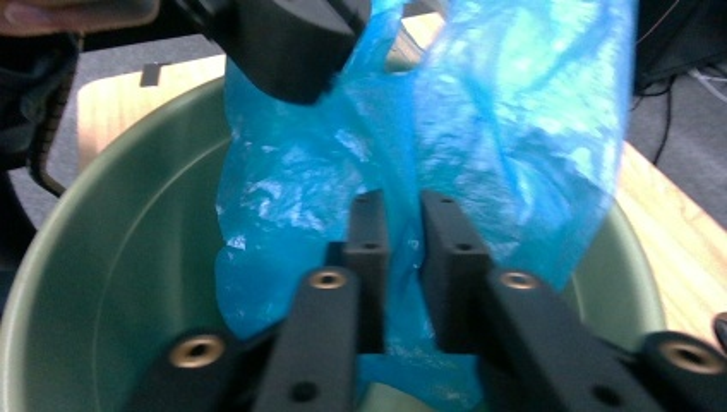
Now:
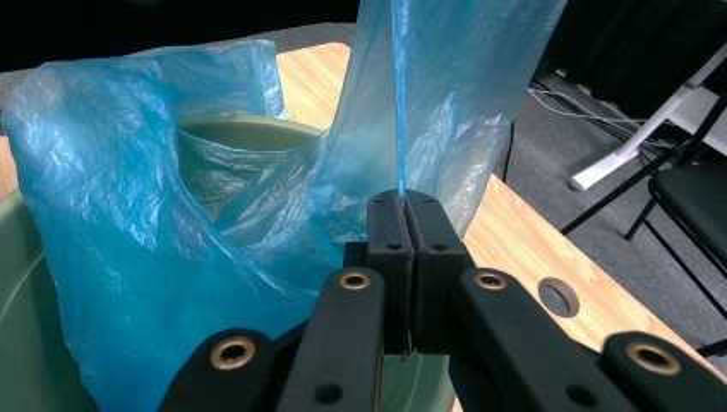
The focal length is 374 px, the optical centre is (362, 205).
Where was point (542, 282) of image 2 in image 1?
[717, 316]
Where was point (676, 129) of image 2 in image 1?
out of view
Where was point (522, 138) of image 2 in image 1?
[680, 135]
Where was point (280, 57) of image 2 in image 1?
[409, 22]
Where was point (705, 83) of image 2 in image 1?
out of view
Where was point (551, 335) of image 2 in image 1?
on the gripper
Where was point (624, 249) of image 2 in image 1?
out of view
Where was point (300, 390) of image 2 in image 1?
on the gripper
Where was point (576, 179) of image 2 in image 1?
out of view
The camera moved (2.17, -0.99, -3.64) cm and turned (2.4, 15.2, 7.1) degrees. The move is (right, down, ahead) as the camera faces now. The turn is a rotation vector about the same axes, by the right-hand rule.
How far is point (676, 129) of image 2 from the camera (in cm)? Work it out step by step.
Same point in image 1: out of view, so can't triangulate
Depth by eye ≈ 166.3 cm
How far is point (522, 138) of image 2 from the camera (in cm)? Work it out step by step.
Same point in image 1: (680, 135)
Lens distortion: small
Without the rotation = (680, 135) rotated by (-2.4, -15.2, -7.1) degrees = (529, 134)
Parallax in x = 529 − 522 = 7 px, too small to triangulate
Depth by eye ≈ 164.5 cm
